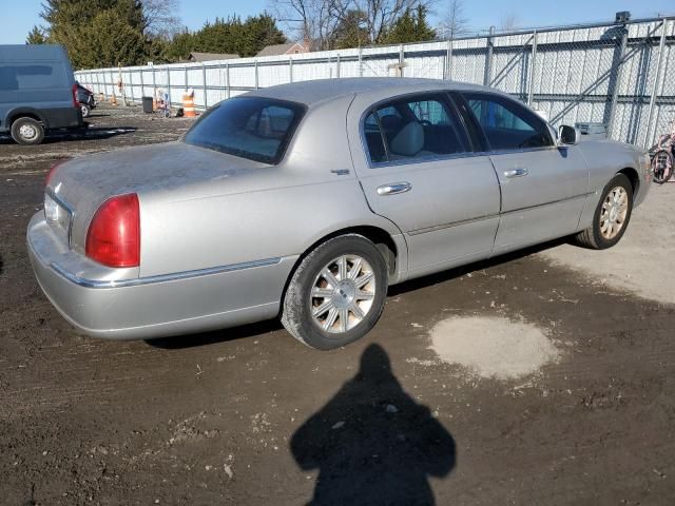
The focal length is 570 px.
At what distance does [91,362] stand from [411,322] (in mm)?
2150

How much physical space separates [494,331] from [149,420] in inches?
91.1

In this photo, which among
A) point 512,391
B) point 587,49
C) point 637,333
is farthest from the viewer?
point 587,49

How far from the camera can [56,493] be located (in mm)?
2438

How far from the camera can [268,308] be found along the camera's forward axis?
3355mm

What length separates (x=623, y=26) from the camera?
10.6 m

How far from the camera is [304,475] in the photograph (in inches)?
100

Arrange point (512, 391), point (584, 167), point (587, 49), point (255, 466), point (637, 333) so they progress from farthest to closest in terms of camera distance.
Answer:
point (587, 49) > point (584, 167) > point (637, 333) > point (512, 391) > point (255, 466)

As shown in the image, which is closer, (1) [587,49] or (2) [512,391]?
(2) [512,391]

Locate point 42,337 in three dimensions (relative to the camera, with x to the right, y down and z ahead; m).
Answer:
(-2.00, 0.58, 3.88)

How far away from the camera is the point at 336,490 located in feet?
8.06

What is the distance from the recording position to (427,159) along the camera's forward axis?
391 cm

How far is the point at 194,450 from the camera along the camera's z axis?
2729 mm

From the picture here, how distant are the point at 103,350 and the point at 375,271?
184cm

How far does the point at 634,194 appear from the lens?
5711 mm

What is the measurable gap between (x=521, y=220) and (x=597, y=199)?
3.83 ft

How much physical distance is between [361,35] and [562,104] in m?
37.7

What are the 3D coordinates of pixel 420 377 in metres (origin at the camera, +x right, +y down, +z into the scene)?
(0.48, 0.73, 3.35)

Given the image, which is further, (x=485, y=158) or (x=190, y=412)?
(x=485, y=158)

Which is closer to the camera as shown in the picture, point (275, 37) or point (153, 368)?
point (153, 368)

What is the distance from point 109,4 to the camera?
61.7 m

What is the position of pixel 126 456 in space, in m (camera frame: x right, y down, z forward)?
(-0.99, 0.96, 2.68)

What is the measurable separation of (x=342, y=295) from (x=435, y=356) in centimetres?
70
